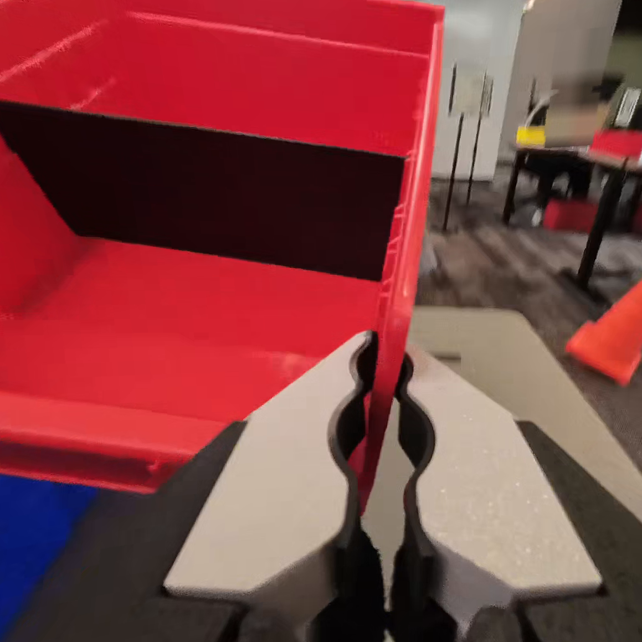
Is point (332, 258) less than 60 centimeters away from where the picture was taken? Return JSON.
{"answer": true}
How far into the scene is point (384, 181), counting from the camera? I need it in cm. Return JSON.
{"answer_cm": 21.6}
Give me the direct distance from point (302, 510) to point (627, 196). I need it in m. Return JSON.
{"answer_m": 5.607}
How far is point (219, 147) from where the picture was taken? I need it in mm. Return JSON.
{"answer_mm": 223}
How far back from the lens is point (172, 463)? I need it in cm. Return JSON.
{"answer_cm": 13.2}
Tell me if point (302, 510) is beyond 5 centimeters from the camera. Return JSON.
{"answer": true}
